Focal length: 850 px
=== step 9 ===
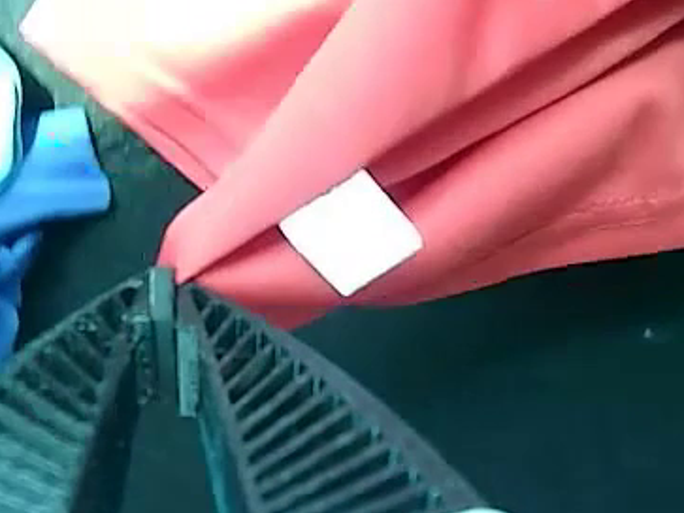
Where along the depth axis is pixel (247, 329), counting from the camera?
Somewhere near 0.122 m.
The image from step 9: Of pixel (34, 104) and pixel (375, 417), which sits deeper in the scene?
Farther: pixel (34, 104)
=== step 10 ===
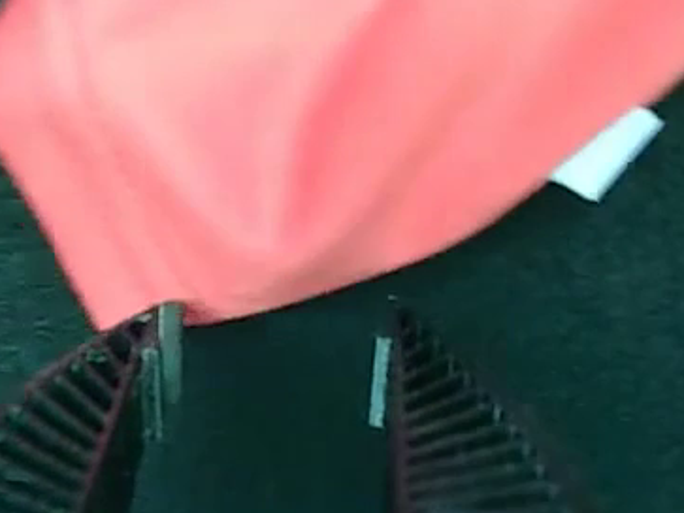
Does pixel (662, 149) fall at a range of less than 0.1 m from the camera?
Nope
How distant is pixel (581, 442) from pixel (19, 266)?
Around 0.116 m, point to point.
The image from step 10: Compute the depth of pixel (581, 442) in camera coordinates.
Looks like 0.181 m.
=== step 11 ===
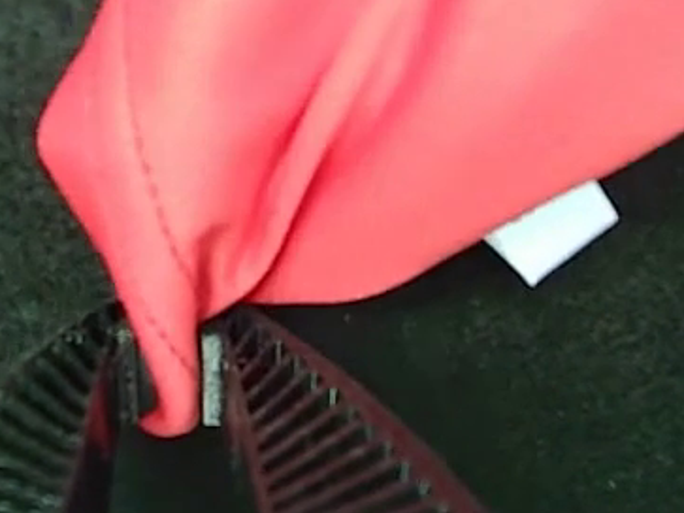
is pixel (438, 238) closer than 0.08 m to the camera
Nope
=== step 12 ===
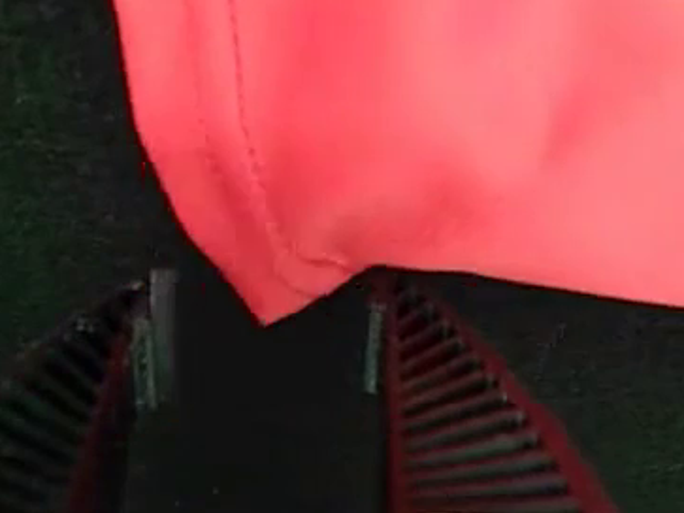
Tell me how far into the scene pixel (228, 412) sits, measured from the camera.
Estimated at 0.198 m.
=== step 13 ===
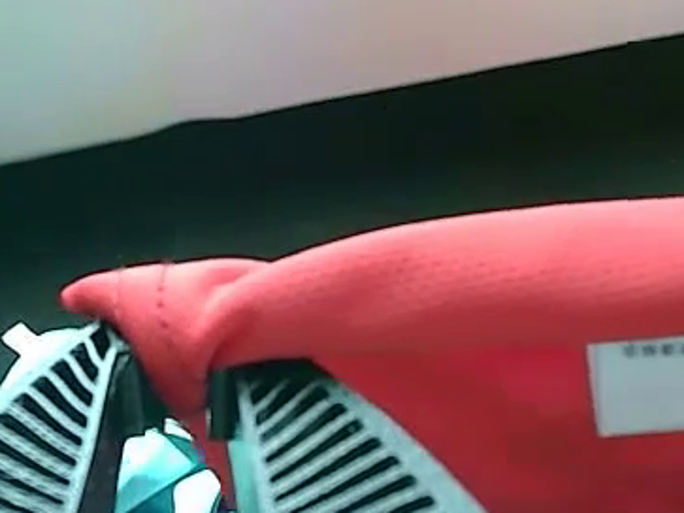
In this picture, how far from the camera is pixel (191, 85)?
Pixel (191, 85) sits about 0.530 m away.
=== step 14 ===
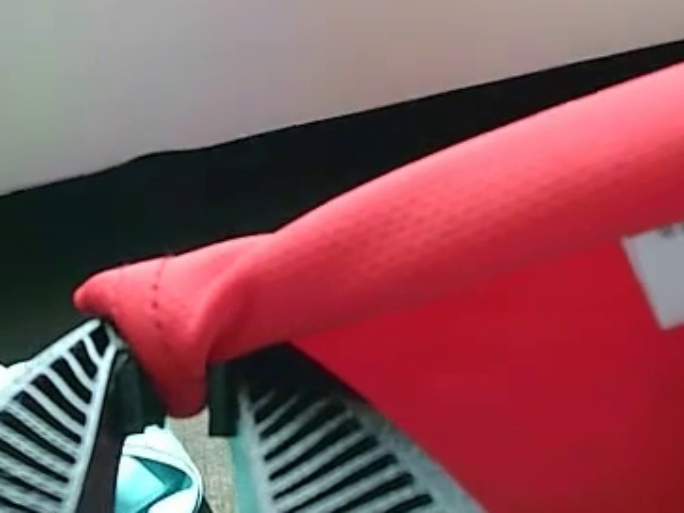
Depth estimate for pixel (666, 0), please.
Approximately 0.533 m.
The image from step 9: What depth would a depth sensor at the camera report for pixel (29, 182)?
It's 0.273 m away.
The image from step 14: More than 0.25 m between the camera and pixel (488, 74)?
Yep
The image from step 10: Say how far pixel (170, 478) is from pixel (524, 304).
Close to 0.078 m.
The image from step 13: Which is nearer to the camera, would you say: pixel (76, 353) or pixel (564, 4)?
The nearer one is pixel (76, 353).
